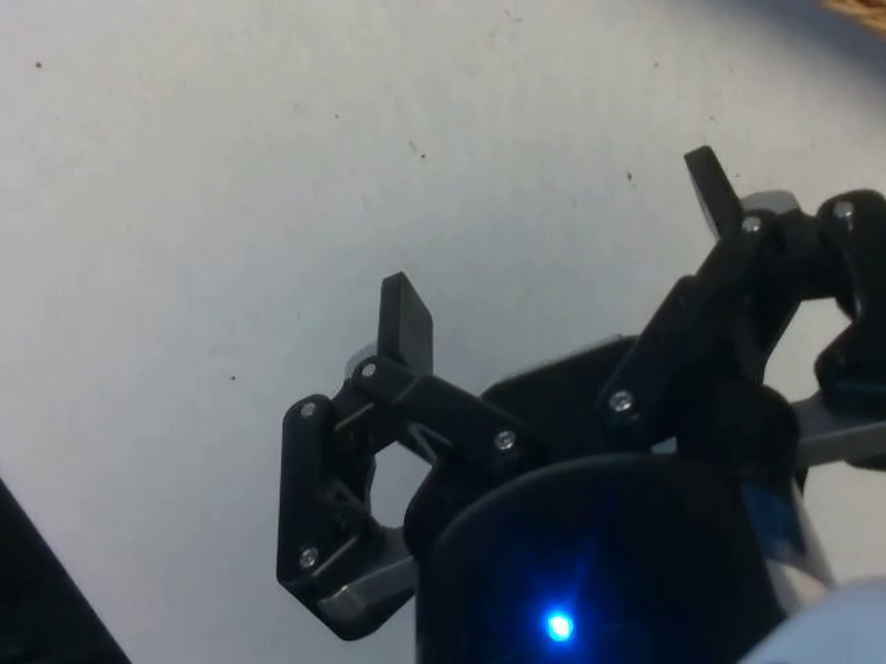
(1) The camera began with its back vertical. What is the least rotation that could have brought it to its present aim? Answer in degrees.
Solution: 64 deg
